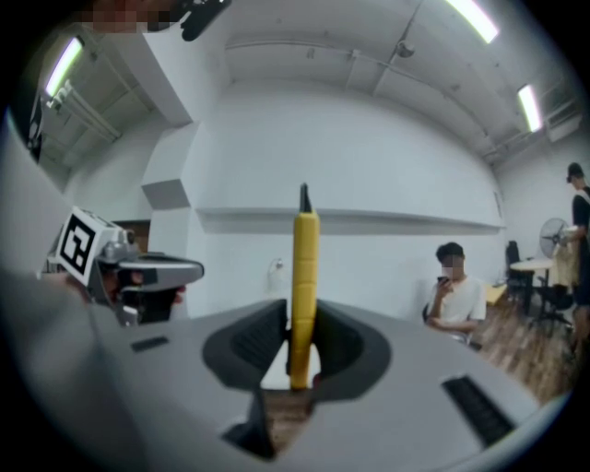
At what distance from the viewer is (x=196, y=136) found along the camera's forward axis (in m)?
0.74

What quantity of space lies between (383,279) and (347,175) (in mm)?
868

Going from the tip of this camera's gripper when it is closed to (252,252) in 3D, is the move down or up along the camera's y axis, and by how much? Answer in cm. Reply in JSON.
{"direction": "down", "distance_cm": 9.1}

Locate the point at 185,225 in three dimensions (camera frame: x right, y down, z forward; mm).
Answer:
(-736, -45, 772)

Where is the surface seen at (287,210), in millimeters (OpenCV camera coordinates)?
(-69, -146, 924)

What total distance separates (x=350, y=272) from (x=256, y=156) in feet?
3.60

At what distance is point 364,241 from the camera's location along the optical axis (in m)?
1.03

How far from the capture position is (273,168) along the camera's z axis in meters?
0.89

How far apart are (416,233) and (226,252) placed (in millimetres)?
1655

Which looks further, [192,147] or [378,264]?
[378,264]

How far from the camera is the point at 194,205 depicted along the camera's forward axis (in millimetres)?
823

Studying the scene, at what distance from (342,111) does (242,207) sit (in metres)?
1.29

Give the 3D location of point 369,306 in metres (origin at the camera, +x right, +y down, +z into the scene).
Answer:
(0.572, 0.593, 0.960)

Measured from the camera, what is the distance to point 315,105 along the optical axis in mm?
1033

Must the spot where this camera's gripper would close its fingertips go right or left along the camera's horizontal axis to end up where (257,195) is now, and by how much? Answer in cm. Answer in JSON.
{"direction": "left", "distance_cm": 24.8}

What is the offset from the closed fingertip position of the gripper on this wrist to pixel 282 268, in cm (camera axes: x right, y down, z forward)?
(-8.1, 16.4, 69.9)

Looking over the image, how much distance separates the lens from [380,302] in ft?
3.18

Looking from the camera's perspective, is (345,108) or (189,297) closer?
(189,297)

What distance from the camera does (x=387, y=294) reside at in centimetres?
98.1

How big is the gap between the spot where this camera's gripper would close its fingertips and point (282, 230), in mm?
906

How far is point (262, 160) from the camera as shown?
0.90 m

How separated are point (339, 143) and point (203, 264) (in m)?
1.41

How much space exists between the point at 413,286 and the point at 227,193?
170.8 centimetres

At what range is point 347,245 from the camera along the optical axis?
40.04 inches
